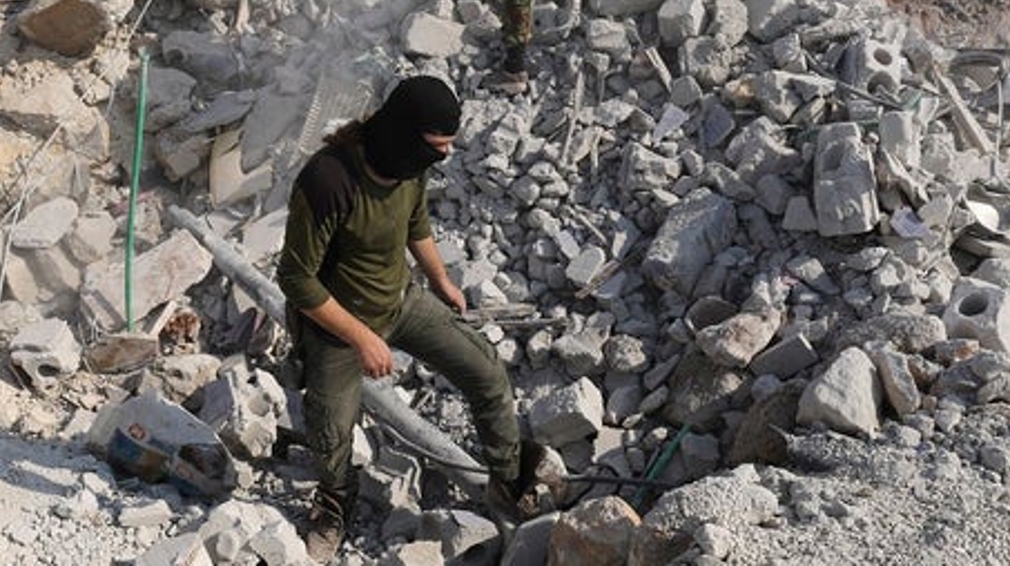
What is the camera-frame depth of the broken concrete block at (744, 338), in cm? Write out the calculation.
Opposite edges: (700, 350), (781, 314)
Physical size across the line of sight ≈ 36.5 cm
Apparent size = √((781 − 700)² + (350 − 314)²) = 89 px
Focal length ≈ 1150 px
Depth = focal length × physical size ÷ apparent size = 1150 × 36.5 ÷ 89 = 471.6 cm
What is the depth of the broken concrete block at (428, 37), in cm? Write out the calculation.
Opposite edges: (401, 34), (463, 34)
Physical size across the line of sight ≈ 33.2 cm
Apparent size = 463 − 401 = 62 px
Depth = focal length × physical size ÷ apparent size = 1150 × 33.2 ÷ 62 = 615.8 cm
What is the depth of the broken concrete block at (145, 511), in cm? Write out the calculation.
Opposite edges: (116, 518), (172, 510)
Physical size across the line of sight ≈ 20.8 cm
Apparent size = √((172 − 116)² + (518 − 510)²) = 57 px
Depth = focal length × physical size ÷ apparent size = 1150 × 20.8 ÷ 57 = 419.6 cm
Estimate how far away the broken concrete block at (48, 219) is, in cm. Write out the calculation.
Opposite edges: (18, 248), (72, 199)
Physical size across the line of sight ≈ 38.4 cm
Apparent size = √((72 − 18)² + (248 − 199)²) = 73 px
Depth = focal length × physical size ÷ apparent size = 1150 × 38.4 ÷ 73 = 604.9 cm
